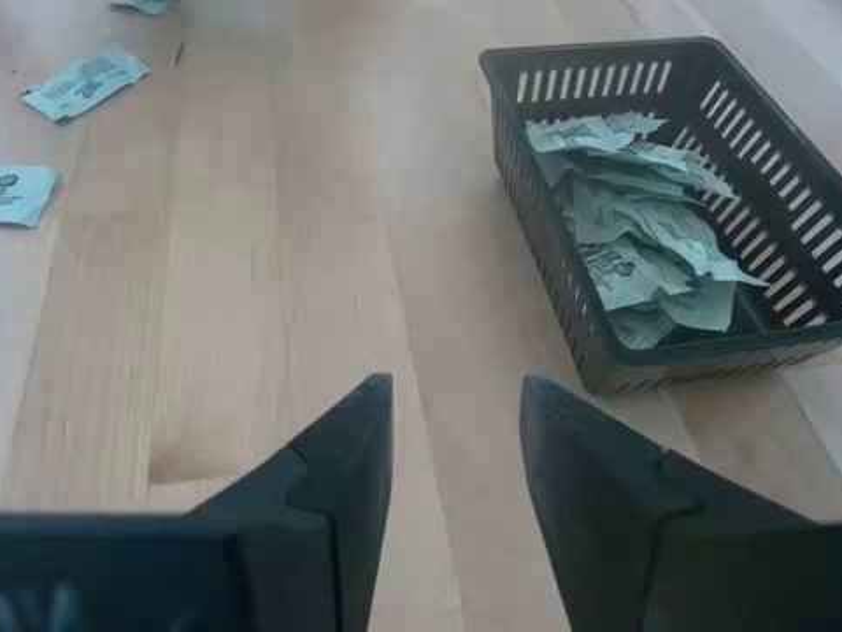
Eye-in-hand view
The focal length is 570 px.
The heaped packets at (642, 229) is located 140 mm from the end effector's fingertips.
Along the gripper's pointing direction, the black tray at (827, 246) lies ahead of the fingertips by 106 mm.
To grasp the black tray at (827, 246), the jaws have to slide right.
